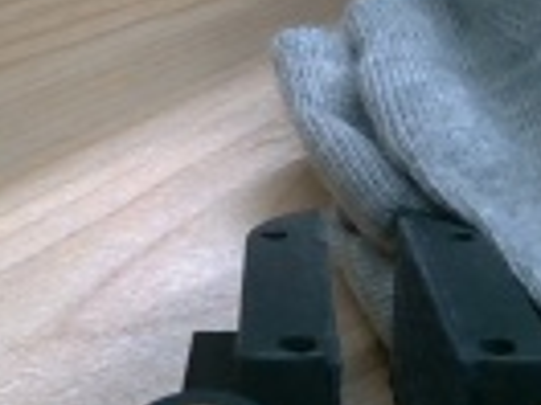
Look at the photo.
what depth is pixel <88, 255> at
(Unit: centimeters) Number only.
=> 12.2
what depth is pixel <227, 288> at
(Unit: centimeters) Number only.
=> 12.2
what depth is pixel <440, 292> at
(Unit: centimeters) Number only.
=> 8.0
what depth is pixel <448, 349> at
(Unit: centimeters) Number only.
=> 7.4
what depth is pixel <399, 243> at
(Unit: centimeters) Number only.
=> 9.3
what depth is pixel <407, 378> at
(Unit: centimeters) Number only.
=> 8.8
